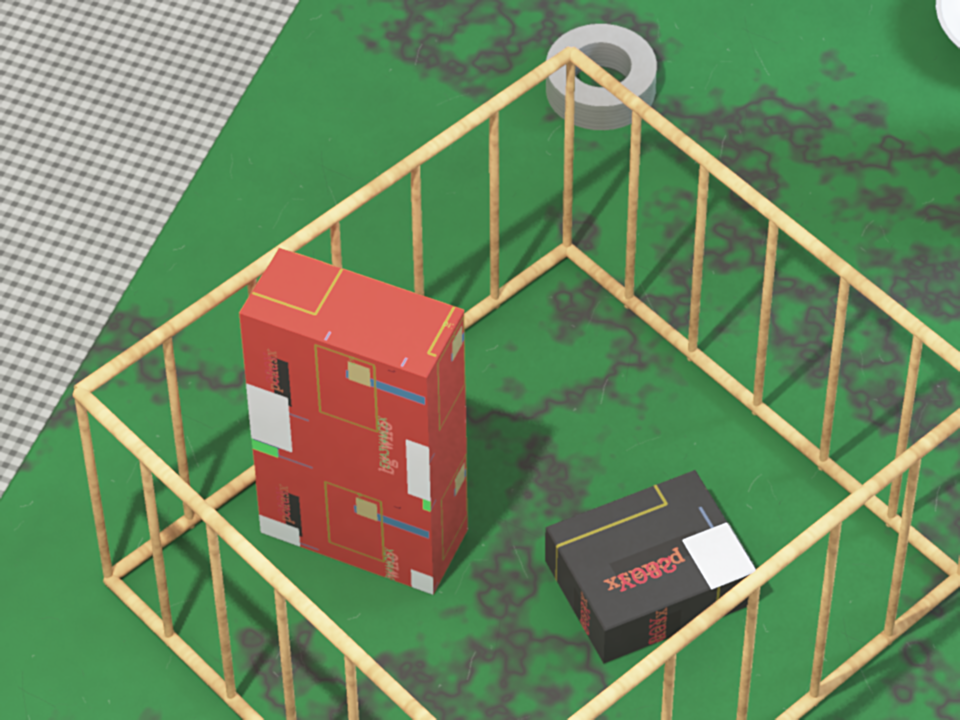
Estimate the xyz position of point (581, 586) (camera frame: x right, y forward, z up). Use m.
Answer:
(0.047, 1.637, -0.105)

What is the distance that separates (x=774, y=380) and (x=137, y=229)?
3.095 feet

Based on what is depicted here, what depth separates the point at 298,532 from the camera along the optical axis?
1.677 metres

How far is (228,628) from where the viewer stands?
1.660m

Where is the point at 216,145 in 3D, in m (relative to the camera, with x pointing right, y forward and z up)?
(-0.138, 1.842, 0.112)

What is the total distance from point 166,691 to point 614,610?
21.2cm

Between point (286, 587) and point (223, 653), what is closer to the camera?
point (286, 587)

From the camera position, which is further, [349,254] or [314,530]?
[349,254]

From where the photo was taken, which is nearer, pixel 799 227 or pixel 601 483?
pixel 799 227

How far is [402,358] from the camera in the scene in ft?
5.050

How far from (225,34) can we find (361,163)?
0.901 metres

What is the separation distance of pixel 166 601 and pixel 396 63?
15.04 inches

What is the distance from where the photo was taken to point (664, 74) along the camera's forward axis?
1.870 metres

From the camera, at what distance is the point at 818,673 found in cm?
160.9

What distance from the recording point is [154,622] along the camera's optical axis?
1.653 m

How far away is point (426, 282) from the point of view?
1.785 m

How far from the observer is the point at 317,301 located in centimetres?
155.9
